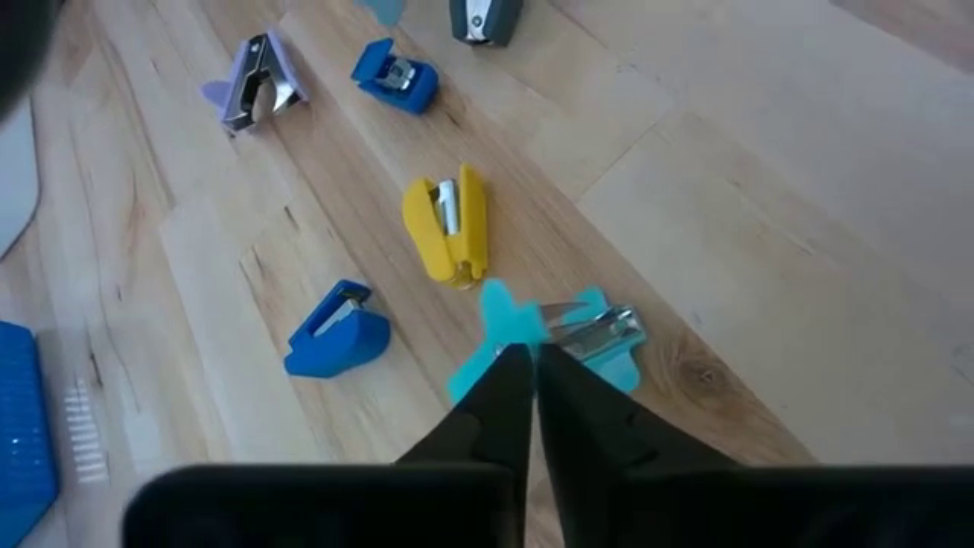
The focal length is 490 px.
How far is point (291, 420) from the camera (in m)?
0.197
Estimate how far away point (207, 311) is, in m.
0.239
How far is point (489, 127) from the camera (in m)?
0.180
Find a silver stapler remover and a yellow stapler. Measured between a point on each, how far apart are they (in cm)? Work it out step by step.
Silver stapler remover: pixel (262, 63), depth ≈ 23.7 cm
Yellow stapler: pixel (445, 206), depth ≈ 16.5 cm
Gap across the image ≈ 12.5 cm
Depth gap = 23.7 − 16.5 = 7.2 cm
Distance = √(gap across the image² + depth gap²) = √(12.5² + 7.2²) = 14.4 cm
